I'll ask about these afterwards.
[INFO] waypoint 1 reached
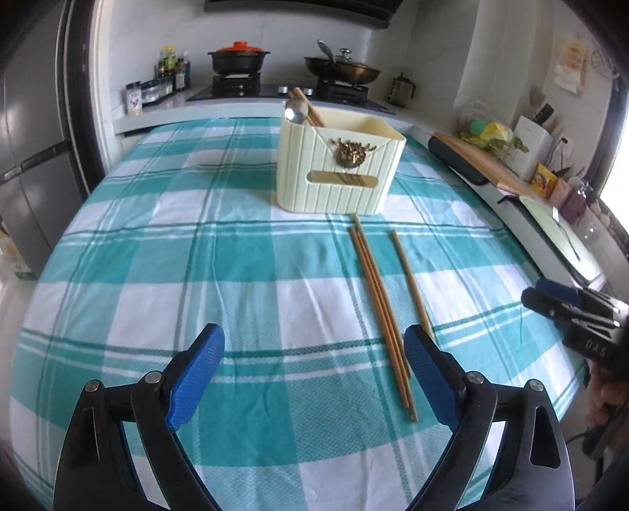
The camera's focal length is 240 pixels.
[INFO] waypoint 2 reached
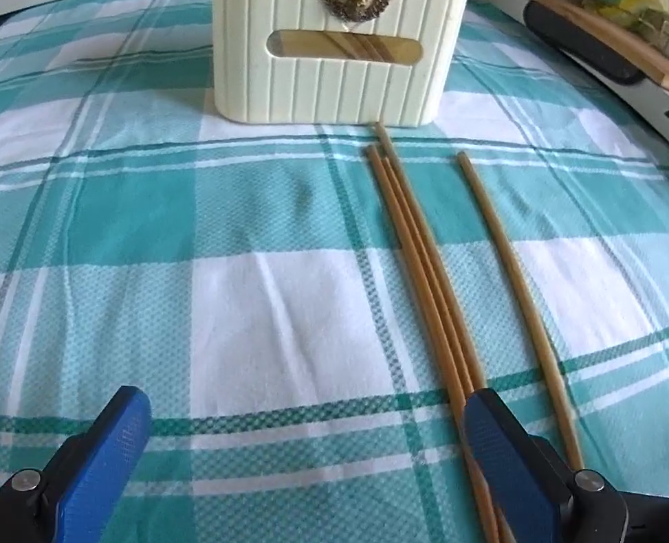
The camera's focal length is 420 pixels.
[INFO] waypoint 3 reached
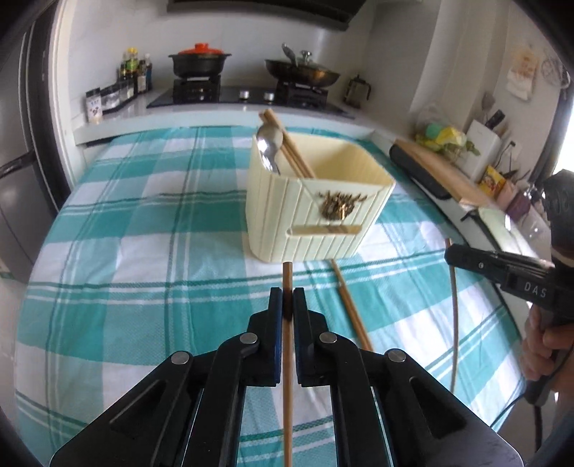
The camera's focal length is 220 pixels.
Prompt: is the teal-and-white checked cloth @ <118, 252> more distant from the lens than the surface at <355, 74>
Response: no

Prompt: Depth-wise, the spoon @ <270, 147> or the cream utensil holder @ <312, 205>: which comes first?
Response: the cream utensil holder

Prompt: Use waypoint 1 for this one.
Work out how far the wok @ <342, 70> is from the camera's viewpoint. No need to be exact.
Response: about 68 cm

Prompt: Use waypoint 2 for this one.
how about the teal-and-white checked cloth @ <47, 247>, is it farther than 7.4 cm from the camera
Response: yes

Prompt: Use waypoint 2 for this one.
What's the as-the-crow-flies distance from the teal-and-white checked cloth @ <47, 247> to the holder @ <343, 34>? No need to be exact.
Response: about 20 cm

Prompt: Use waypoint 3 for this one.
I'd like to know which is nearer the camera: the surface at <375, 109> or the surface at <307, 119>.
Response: the surface at <307, 119>

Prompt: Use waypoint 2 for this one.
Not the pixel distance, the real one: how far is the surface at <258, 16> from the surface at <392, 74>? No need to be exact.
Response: about 9 cm

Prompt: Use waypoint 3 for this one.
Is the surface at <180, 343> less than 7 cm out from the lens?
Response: no

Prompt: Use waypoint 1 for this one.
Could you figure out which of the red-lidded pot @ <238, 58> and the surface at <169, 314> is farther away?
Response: the red-lidded pot @ <238, 58>

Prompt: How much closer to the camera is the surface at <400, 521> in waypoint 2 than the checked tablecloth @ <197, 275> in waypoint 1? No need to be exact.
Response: 11 cm

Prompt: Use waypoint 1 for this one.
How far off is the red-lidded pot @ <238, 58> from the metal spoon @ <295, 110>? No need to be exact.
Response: about 64 cm

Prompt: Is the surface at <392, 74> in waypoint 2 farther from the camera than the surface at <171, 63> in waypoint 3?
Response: no

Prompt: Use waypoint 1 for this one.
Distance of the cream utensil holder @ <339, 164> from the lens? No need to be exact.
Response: about 28 cm

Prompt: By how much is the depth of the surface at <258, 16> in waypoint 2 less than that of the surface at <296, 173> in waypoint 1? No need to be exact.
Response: 8 cm

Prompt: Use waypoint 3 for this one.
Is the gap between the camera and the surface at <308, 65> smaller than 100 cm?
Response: yes

